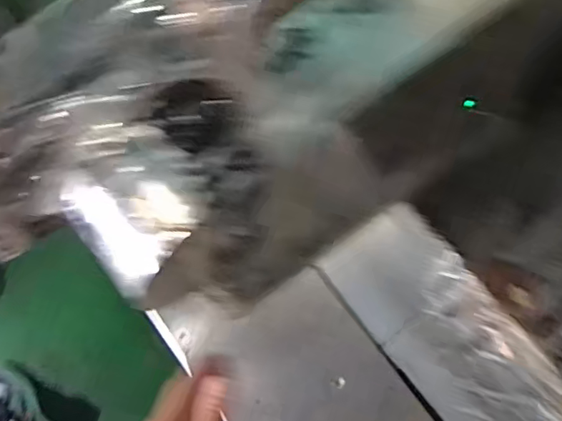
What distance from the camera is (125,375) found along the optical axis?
0.855 metres

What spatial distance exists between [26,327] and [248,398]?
1.149 ft

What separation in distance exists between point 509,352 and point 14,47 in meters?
0.401

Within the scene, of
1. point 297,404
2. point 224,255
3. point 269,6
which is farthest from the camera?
point 297,404

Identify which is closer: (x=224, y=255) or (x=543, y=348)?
(x=224, y=255)

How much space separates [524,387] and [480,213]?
0.155 m

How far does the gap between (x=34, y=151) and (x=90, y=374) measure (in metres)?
0.689

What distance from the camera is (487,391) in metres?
0.542

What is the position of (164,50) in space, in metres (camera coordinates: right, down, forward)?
(-0.048, -0.066, 0.238)

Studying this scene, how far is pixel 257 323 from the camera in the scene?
2.656ft

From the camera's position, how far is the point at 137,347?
0.864 m

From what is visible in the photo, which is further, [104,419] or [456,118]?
[104,419]

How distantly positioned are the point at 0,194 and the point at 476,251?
0.332 metres

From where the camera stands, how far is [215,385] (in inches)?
19.21

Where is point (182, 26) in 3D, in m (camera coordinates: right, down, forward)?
(-0.040, -0.075, 0.236)

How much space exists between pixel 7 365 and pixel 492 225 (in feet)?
2.367

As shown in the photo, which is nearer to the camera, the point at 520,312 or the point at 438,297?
the point at 520,312

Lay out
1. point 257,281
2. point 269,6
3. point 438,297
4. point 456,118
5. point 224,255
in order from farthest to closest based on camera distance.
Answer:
point 438,297 > point 456,118 > point 257,281 > point 224,255 > point 269,6

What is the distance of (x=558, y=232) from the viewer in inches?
17.85

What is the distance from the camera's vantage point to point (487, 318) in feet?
1.455

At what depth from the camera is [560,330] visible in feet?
1.380

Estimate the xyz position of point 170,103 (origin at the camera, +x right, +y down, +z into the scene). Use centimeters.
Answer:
(-4.5, -4.4, 23.3)

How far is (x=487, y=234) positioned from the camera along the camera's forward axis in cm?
43.4
